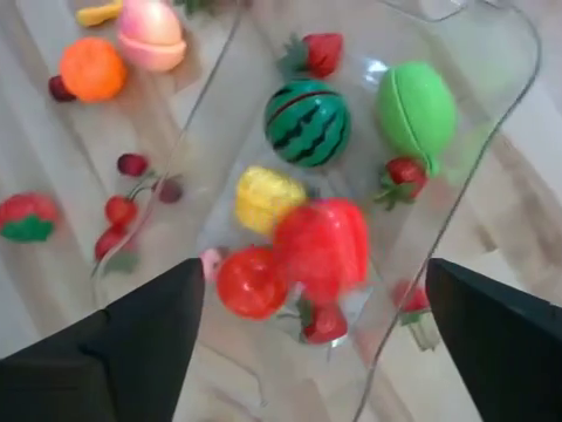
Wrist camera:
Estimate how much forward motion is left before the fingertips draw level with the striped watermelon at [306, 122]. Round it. Approx. 16 centimetres
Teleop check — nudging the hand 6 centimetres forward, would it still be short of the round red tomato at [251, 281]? Yep
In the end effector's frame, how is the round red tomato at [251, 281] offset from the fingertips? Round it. Left by 4 centimetres, down by 9 centimetres, forward by 14 centimetres
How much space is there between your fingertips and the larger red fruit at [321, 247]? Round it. Approx. 14 centimetres
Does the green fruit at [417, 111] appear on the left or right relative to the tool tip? Right
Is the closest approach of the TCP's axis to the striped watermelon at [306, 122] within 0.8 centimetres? Nope
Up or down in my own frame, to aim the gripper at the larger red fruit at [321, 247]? Down
